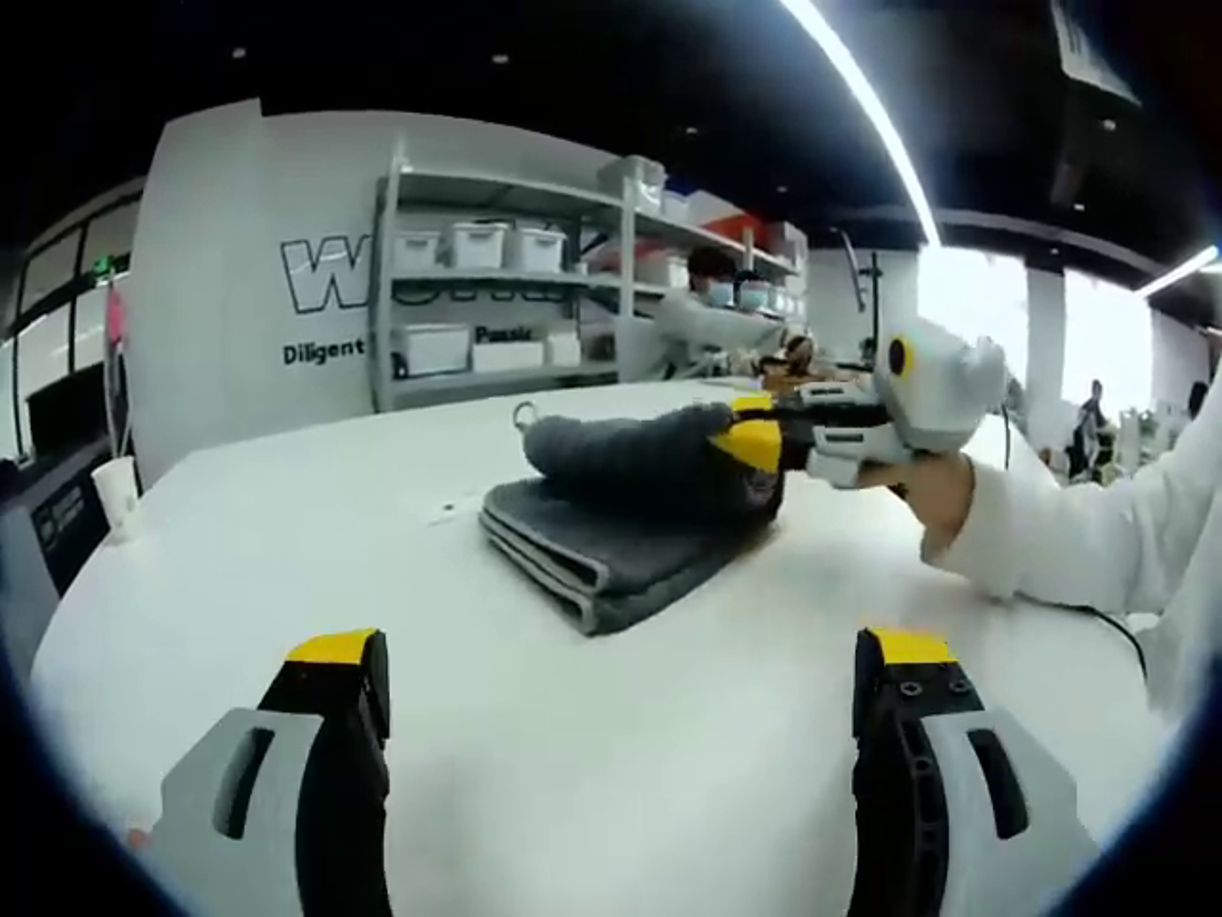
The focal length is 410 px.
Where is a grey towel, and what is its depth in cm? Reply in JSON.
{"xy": [642, 511], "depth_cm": 29.5}
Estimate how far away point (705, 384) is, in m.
1.28
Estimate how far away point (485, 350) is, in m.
2.20
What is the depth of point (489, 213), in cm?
231.7
